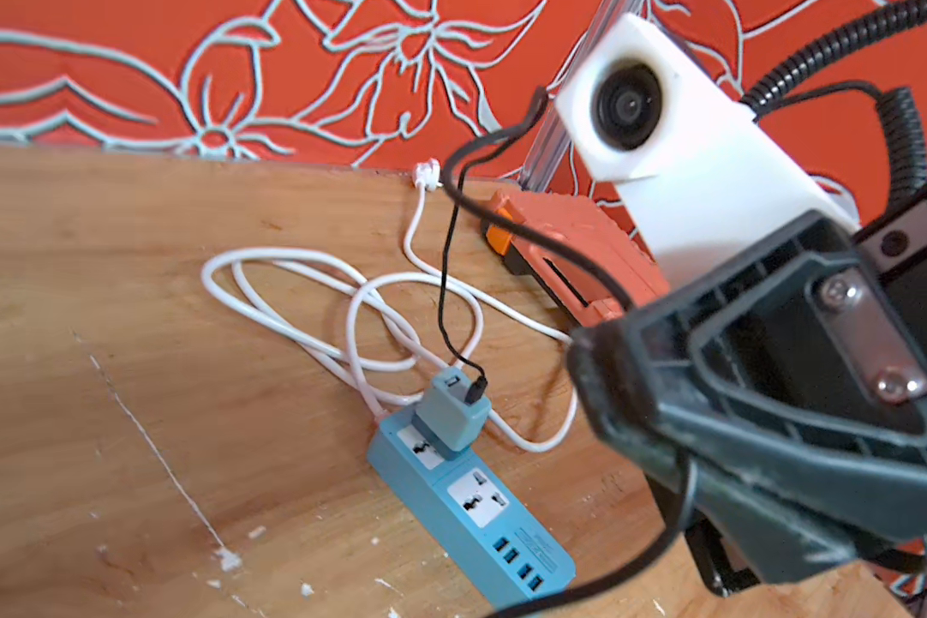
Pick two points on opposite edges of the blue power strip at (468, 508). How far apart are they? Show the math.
Real size ≈ 5.5 cm
Endpoints: (435, 539), (498, 481)
Size in pixels = sqrt((498 - 435)^2 + (539 - 481)^2) = 86 px
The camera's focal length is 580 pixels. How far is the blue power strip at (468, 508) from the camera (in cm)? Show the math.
Depth = focal length * real size / size in pixels = 580 * 5.5 / 86 = 37.1 cm
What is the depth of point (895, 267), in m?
0.14
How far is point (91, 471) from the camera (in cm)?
31.0
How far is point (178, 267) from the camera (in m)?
0.43
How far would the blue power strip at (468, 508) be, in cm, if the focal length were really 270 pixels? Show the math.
Depth = focal length * real size / size in pixels = 270 * 5.5 / 86 = 17.3 cm
